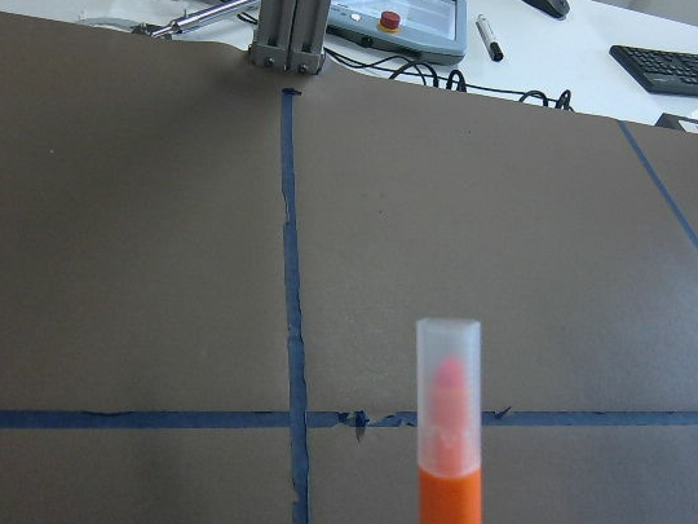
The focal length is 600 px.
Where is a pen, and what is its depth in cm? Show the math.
Location: (447, 342)
Opposite edges: (417, 440), (480, 439)
Apparent span = √((480 − 417)² + (440 − 439)²) = 63 px
Real span ≈ 1.5 cm
Distance from the camera = focal length × real span / apparent span = 600 × 1.5 / 63 = 14.3 cm
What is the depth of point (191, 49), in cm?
58.0
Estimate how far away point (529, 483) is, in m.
0.36
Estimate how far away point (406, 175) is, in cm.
53.9
